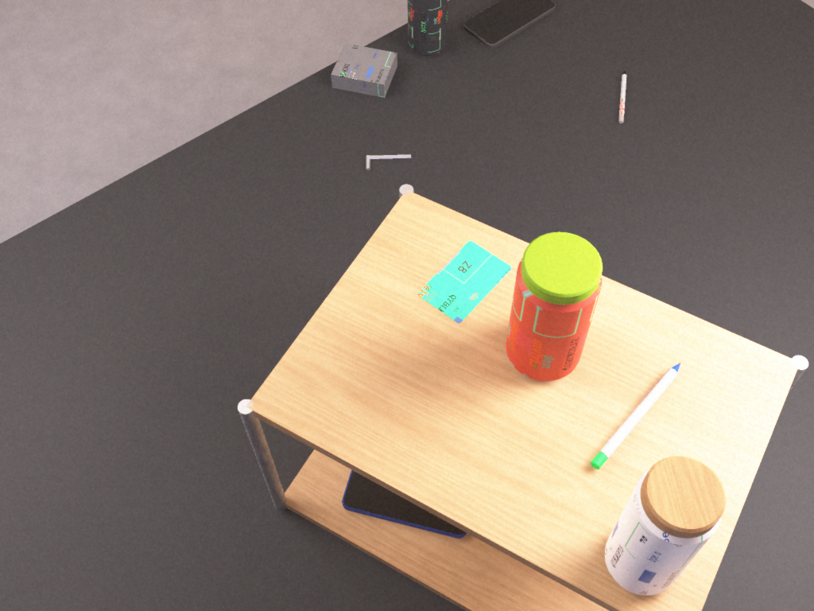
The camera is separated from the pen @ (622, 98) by 1.38m.
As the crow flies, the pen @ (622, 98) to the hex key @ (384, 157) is 0.37m.
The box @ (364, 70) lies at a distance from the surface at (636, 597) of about 0.91m.
